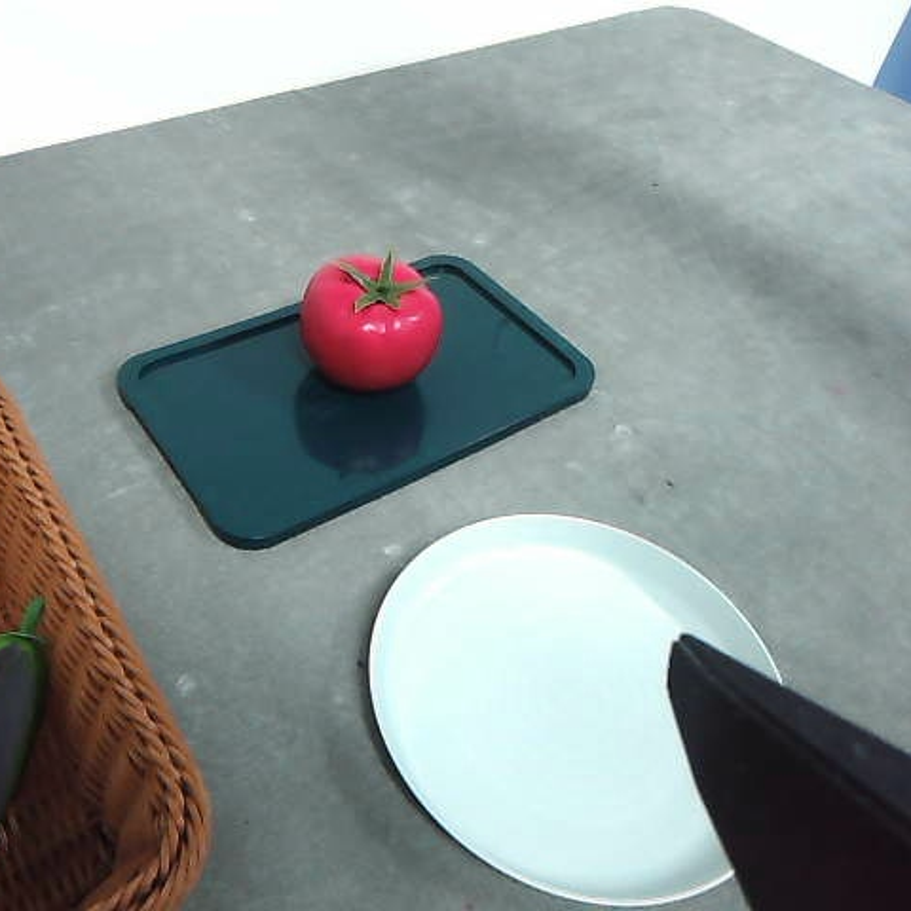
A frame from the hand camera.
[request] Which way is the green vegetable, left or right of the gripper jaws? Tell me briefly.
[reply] Hmm, left.
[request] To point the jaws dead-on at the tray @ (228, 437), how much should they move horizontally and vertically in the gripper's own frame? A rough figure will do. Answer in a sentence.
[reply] You'd move 7 cm left and 9 cm down.
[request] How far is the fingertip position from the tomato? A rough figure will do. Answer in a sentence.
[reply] It measures 37 cm.
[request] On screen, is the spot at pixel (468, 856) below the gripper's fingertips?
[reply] Yes.
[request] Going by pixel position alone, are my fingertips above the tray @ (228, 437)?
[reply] No.
